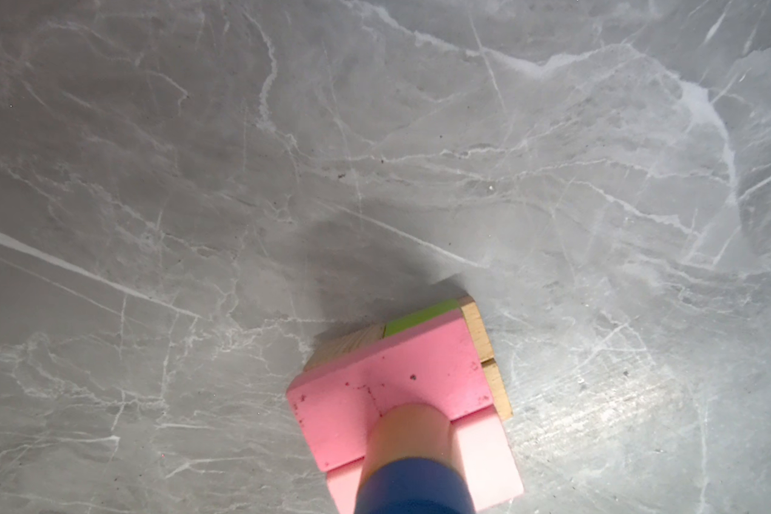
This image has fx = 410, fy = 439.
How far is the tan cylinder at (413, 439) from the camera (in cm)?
11.8
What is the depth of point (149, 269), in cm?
17.9
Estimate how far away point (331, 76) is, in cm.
16.5
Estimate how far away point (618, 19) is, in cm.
16.3
